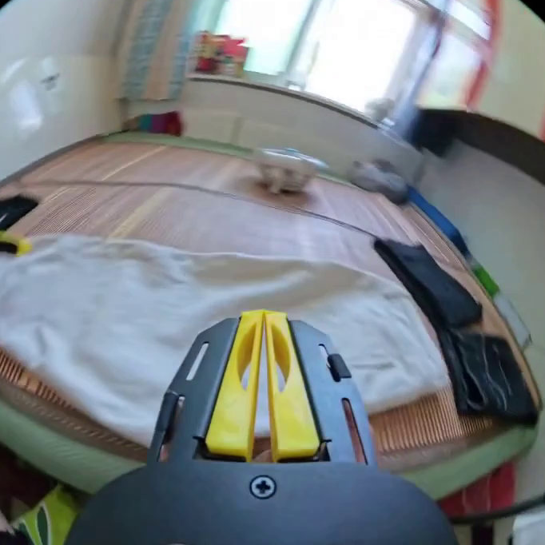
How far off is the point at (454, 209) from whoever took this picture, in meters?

Approximately 1.471 meters.

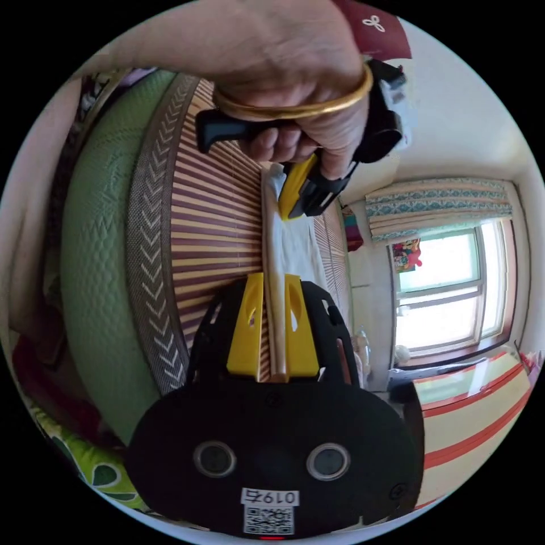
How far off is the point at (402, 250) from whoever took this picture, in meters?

Approximately 1.698 meters.

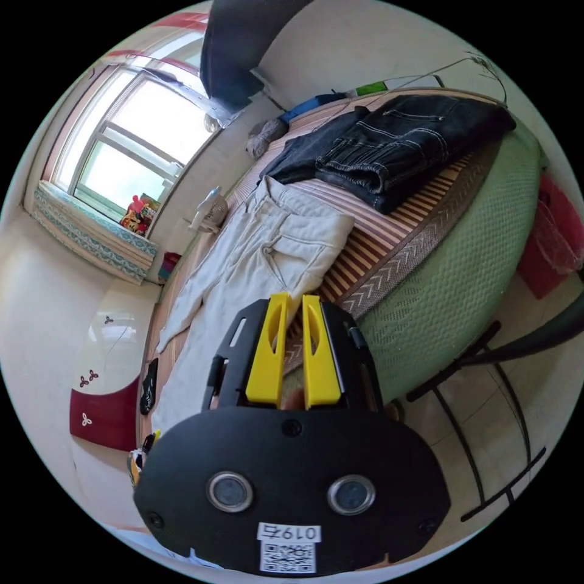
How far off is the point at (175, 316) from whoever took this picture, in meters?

Approximately 0.804 meters.

